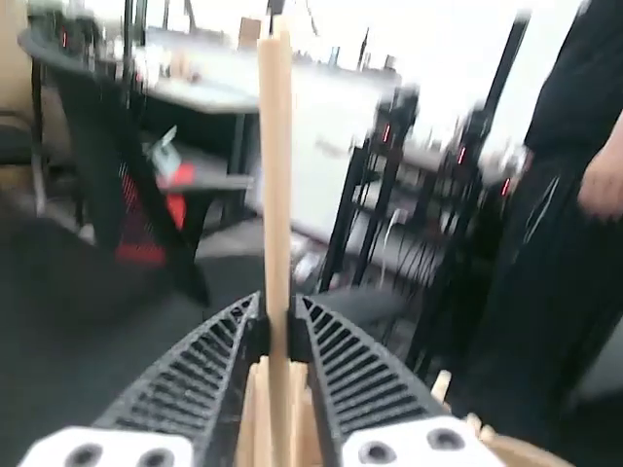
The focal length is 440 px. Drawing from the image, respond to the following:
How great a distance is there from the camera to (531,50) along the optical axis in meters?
1.195

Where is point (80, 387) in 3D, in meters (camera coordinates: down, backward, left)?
(0.128, -0.353, 0.180)

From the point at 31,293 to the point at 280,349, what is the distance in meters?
0.414

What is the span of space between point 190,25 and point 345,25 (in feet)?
2.699

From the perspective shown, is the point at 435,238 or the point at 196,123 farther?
the point at 196,123

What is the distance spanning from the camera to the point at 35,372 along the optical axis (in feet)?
1.179

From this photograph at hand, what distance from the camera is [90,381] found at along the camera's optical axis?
360 millimetres

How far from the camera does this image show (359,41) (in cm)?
154.1

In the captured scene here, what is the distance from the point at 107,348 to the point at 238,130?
1162 millimetres

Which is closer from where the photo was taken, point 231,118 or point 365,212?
point 365,212

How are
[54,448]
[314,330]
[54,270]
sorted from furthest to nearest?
[54,270]
[314,330]
[54,448]

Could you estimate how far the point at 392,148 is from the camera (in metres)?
0.954

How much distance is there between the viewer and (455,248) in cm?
98.3

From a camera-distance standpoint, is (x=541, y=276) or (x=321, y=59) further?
(x=321, y=59)

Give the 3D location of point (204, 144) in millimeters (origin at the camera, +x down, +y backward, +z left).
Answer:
(-286, -1541, 352)

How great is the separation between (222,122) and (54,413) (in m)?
1.256

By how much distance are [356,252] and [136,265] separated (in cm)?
65.0

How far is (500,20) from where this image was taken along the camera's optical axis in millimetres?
1334

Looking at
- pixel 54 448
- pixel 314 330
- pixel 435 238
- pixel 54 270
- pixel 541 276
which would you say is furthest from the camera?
pixel 435 238

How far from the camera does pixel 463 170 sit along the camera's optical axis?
3.018 ft

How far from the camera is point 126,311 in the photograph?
1.448ft

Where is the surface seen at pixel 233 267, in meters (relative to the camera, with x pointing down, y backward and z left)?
(0.070, -0.767, 0.126)

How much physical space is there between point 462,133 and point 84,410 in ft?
2.720
